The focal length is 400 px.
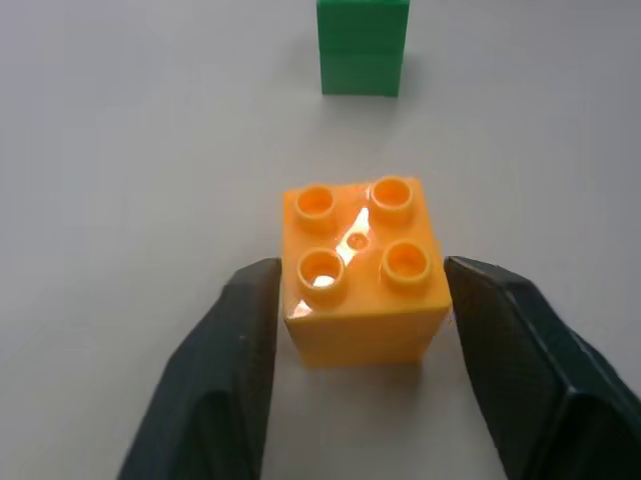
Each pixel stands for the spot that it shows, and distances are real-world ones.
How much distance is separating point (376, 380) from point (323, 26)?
114mm

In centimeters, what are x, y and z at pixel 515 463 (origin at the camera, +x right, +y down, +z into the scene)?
(3.4, 3.9, 6.8)

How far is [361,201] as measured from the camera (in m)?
0.093

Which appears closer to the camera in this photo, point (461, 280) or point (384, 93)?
point (461, 280)

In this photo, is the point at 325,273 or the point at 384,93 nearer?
the point at 325,273

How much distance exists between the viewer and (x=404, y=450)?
0.085m

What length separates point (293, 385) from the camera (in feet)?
0.313

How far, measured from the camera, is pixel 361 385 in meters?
0.094

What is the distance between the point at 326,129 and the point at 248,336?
98 millimetres

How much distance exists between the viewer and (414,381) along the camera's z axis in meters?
0.093

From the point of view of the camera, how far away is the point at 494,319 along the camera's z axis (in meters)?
0.077

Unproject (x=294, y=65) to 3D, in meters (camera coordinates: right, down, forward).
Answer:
(-0.011, -0.075, 0.167)

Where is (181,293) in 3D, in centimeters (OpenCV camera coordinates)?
(-4.0, 1.5, 11.2)

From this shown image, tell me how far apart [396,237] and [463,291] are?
0.84 inches

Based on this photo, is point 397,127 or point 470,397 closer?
point 470,397

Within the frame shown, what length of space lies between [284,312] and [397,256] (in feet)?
0.084

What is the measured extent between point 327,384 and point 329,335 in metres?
0.016

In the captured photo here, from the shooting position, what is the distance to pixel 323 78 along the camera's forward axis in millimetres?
150

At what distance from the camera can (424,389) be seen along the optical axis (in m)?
0.092

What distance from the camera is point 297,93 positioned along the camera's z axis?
15.8 centimetres
